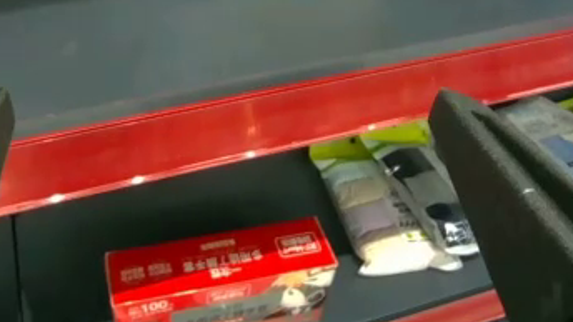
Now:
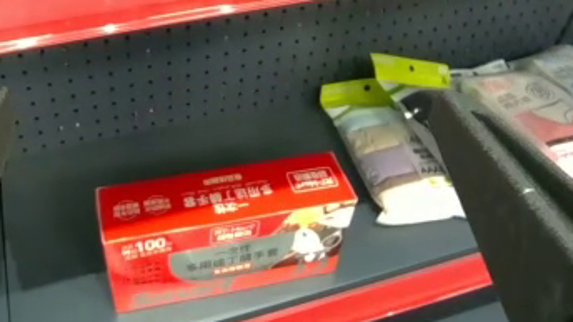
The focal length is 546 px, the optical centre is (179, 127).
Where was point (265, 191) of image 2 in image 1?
[256, 256]
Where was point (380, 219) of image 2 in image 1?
[362, 271]
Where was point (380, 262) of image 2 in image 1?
[361, 311]
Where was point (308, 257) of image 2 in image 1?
[295, 311]
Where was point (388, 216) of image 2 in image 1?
[369, 267]
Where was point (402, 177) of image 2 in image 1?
[382, 231]
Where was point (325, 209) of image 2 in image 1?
[309, 272]
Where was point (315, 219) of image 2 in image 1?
[300, 280]
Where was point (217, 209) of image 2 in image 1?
[213, 274]
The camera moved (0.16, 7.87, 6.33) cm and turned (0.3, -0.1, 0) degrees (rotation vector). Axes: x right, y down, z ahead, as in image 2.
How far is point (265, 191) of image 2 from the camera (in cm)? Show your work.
Match in image 1: (256, 256)
Lens distortion: small
With the camera's turn undone = (256, 256) rotated by (-0.3, 0.1, 0) degrees = (257, 259)
Shift in y = 259 - 191 = 68 px
Pixels from centre = 259 - 127 = 132 px
Depth = (focal length * move down - pixels from centre * move ahead) / shift = (546 * 7.87 - 132 * 6.33) / 68 = (4297.02 - 835.56) / 68 = 3461.46 / 68 = 50.9 cm
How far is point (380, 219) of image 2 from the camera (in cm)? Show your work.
Match in image 1: (362, 271)
Lens distortion: small
With the camera's turn undone = (362, 271) rotated by (-0.3, 0.1, 0) degrees = (363, 274)
Shift in y = 274 - 219 = 55 px
Pixels from centre = 274 - 127 = 147 px
Depth = (focal length * move down - pixels from centre * move ahead) / shift = (546 * 7.87 - 147 * 6.33) / 55 = (4297.02 - 930.51) / 55 = 3366.51 / 55 = 61.2 cm
